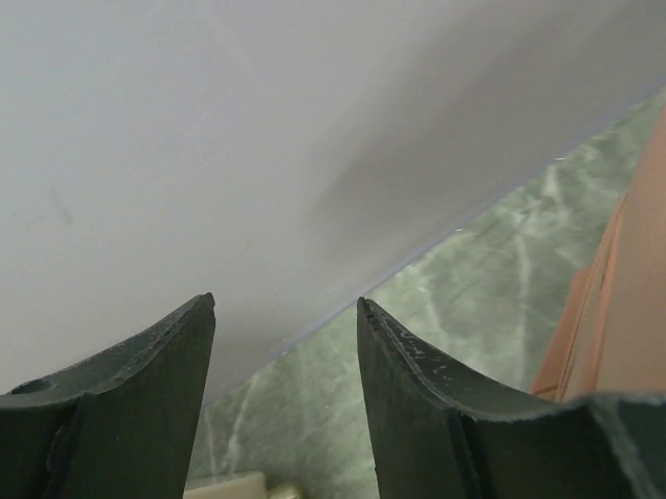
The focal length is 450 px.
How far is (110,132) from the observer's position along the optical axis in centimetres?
15.3

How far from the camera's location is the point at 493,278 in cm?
28.6

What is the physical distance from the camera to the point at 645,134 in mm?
260

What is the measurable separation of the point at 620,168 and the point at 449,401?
0.25 m

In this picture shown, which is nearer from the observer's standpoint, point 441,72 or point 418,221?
point 441,72

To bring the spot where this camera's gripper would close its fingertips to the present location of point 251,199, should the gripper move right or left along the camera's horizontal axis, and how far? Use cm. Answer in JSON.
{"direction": "left", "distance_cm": 2.2}

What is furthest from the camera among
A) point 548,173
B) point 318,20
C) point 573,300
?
point 548,173

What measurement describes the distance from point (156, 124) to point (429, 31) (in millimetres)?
108

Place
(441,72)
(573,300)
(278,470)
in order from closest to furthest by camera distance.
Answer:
1. (441,72)
2. (573,300)
3. (278,470)

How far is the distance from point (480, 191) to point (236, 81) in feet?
0.58

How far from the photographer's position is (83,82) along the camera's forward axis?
0.14m

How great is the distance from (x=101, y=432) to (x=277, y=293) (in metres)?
0.23

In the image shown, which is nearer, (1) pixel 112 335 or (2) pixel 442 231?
(1) pixel 112 335

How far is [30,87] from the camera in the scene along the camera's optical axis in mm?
130

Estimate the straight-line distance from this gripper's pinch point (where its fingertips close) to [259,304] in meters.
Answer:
0.15

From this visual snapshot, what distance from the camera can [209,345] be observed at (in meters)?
0.14

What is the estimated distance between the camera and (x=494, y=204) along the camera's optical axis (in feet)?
0.97

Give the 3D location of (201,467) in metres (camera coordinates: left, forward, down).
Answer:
(0.114, 0.379, 0.189)

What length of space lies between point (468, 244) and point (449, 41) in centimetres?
14.8

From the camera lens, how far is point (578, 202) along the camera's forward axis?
27.1cm

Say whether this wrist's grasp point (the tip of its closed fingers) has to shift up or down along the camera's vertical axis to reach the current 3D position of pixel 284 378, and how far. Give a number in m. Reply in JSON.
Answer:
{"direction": "down", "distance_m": 0.084}

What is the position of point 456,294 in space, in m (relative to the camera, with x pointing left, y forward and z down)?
(-0.079, 0.296, 0.029)

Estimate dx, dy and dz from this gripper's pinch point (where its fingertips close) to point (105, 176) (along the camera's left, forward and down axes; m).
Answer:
(0.071, 0.018, -0.047)

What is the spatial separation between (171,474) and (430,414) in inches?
2.61

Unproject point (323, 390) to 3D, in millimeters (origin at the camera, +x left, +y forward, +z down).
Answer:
(8, 332, 104)

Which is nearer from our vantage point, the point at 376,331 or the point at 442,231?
the point at 376,331

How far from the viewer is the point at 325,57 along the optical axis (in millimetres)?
164
